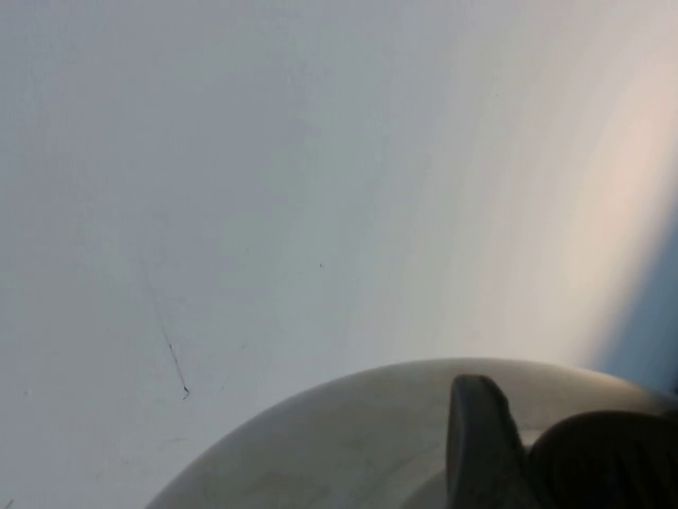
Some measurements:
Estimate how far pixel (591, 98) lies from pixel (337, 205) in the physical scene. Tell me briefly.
approx 19.6 cm
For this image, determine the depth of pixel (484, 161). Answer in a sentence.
The camera is 41.1 cm from pixel (484, 161).
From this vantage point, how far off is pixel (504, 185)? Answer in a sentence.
It's roughly 42.8 cm from the lens.
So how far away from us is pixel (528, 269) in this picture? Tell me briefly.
47.5 cm from the camera.
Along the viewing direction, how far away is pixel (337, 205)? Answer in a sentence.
Pixel (337, 205) sits about 37.0 cm away.
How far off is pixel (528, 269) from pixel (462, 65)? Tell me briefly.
About 17.3 cm, straight-line.
